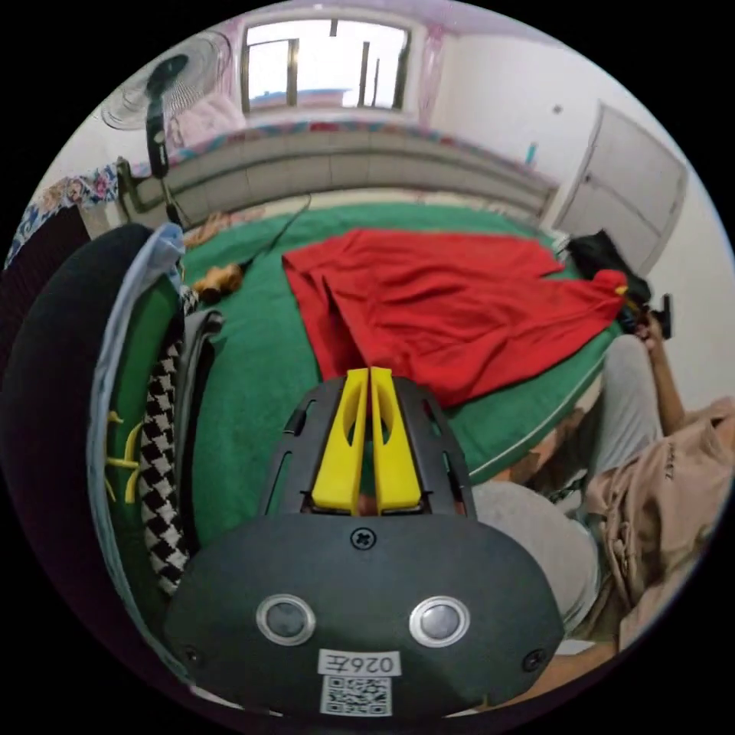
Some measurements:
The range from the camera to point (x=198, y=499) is 18 centimetres.
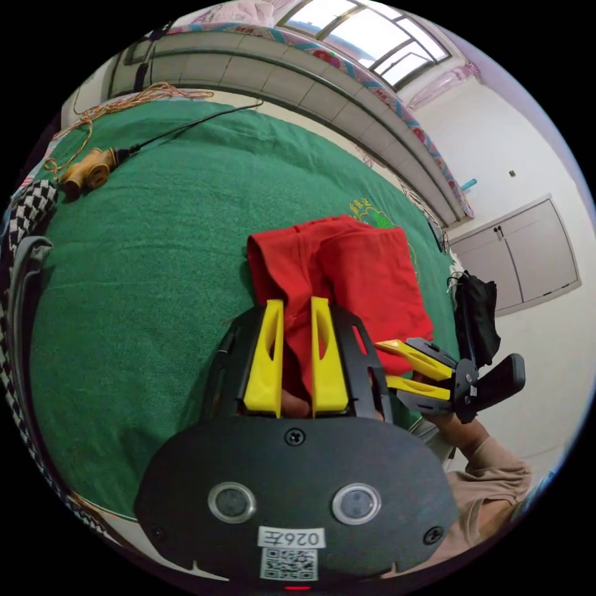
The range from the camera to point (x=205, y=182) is 18 centimetres.
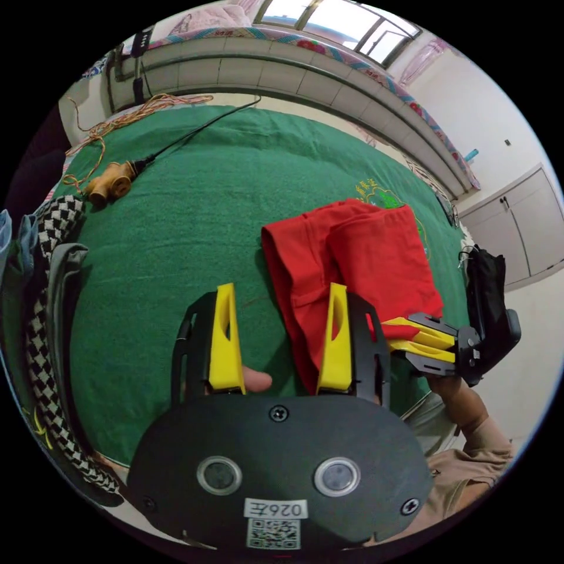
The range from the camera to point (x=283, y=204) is 23 centimetres.
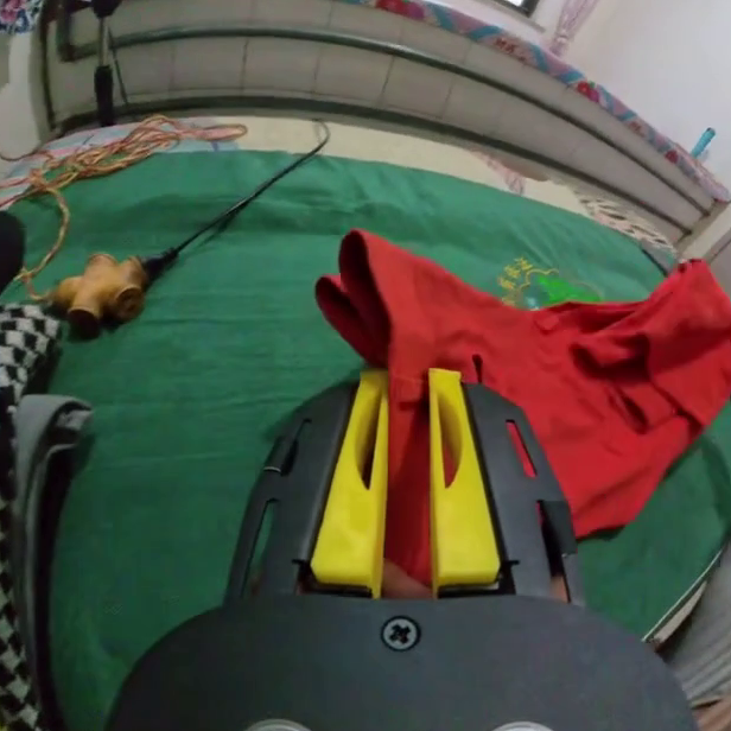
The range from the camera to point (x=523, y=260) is 48 centimetres.
